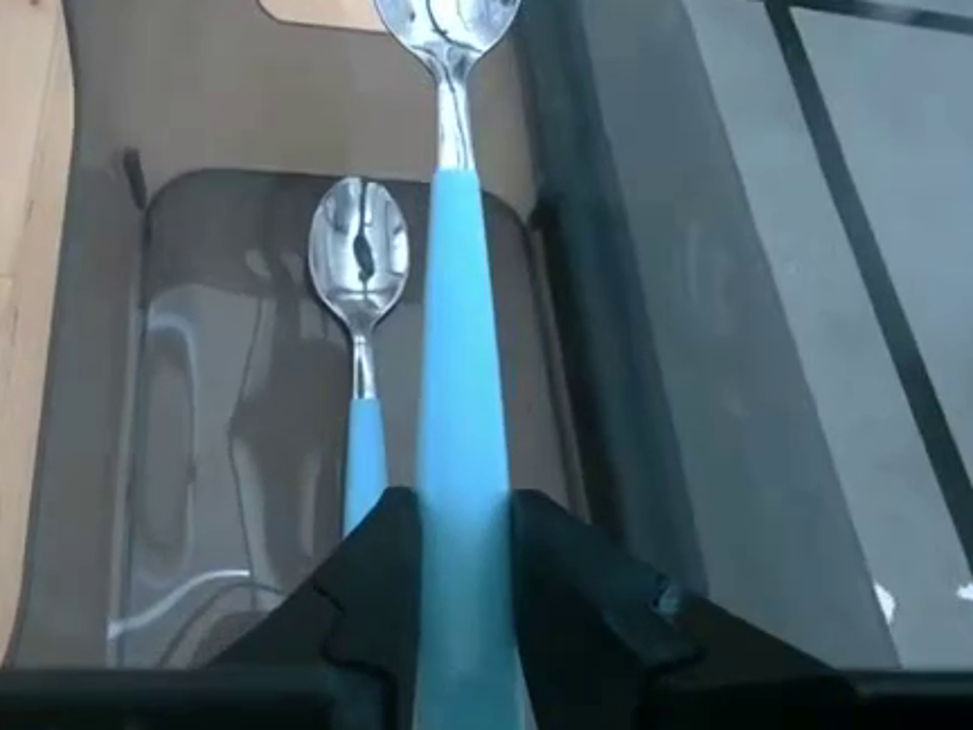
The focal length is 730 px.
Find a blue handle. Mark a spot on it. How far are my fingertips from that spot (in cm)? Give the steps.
Where the fingertips would meet: at (461, 517), depth ≈ 10.9 cm
Blue handle: at (467, 708), depth ≈ 9.0 cm
Forward = object depth − fingertip depth = 9.0 − 10.9 = -1.9 cm
Right of the fingertips ≈ -0.1 cm
Down from the fingertips ≈ 2.1 cm
Distance = √(forward² + right² + down²) = √((-1.9)² + (-0.1)² + 2.1²) = 2.8 cm
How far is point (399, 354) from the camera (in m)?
0.208
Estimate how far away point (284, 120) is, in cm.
24.5
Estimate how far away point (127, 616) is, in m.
0.172
